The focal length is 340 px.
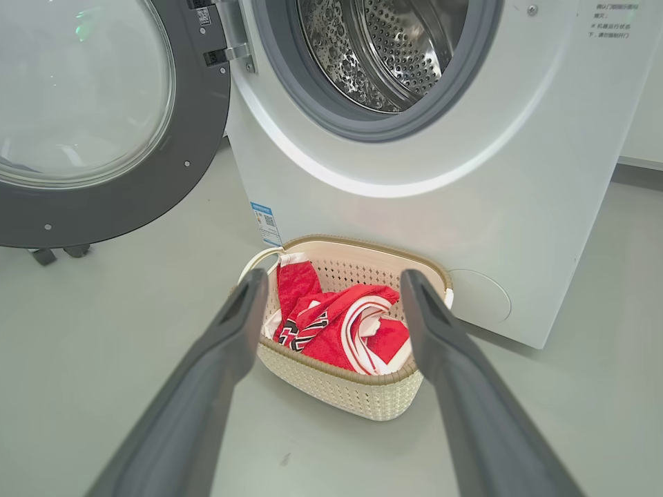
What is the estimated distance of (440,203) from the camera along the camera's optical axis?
0.454m

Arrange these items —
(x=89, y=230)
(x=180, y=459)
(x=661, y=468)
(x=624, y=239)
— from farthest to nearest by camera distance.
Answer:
(x=624, y=239) > (x=89, y=230) > (x=661, y=468) > (x=180, y=459)

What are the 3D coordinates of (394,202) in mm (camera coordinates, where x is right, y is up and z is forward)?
(89, 65, 498)

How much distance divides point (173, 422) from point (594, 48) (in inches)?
15.70

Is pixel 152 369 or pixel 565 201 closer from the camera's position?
pixel 565 201

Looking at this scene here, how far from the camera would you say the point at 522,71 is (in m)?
0.345

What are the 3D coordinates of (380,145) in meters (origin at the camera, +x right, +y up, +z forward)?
(0.066, 0.143, 0.487)

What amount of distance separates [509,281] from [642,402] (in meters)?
0.226

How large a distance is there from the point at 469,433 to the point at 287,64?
0.554 metres

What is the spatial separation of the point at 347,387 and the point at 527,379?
0.266 metres

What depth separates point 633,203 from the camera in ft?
2.546

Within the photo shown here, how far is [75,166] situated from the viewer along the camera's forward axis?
1.368 ft

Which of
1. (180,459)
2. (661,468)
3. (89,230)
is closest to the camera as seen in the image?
(180,459)

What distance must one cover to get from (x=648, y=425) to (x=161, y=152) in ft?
2.398

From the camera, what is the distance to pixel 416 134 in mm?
449

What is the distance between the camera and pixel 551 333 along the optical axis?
0.525 metres

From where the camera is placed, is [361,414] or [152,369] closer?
[361,414]

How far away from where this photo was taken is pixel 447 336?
87 millimetres

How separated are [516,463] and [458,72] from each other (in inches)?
16.03

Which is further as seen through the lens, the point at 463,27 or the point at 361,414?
the point at 361,414

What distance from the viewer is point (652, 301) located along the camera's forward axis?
54.5cm

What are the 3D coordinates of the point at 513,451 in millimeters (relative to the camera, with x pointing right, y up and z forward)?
(34, -38, 61)

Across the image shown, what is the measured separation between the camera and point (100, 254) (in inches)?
36.52
